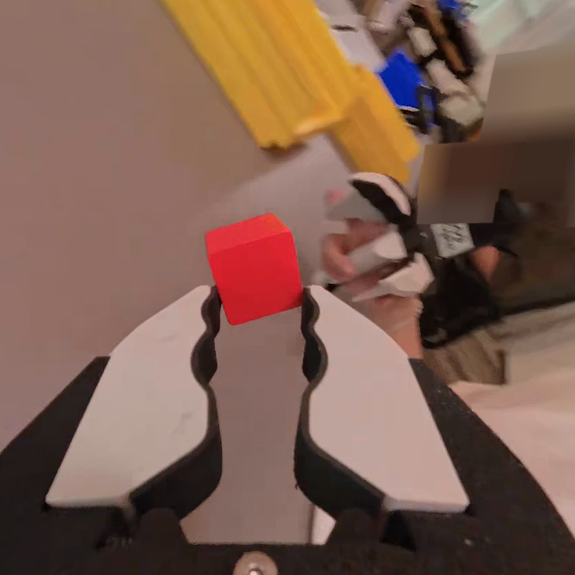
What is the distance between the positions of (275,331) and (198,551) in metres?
0.352

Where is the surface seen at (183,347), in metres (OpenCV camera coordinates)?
(-0.027, 0.016, 0.093)

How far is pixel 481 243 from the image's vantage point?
0.365 metres

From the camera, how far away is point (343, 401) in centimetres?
7.9

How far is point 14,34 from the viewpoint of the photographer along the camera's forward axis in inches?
12.57

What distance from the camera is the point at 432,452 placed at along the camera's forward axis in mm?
69

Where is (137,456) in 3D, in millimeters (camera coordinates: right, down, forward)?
(-28, 32, 63)

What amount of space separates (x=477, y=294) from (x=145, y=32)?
116.1 centimetres

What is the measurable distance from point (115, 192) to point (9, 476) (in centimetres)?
30.8

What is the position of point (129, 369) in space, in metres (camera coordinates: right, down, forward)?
(-0.038, 0.020, 0.084)

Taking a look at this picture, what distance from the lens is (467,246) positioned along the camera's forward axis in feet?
1.226

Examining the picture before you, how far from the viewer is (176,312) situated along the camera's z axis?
107 millimetres

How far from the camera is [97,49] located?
1.263 ft

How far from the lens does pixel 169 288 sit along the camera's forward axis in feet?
1.056

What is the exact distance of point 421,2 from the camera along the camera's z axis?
249.2cm
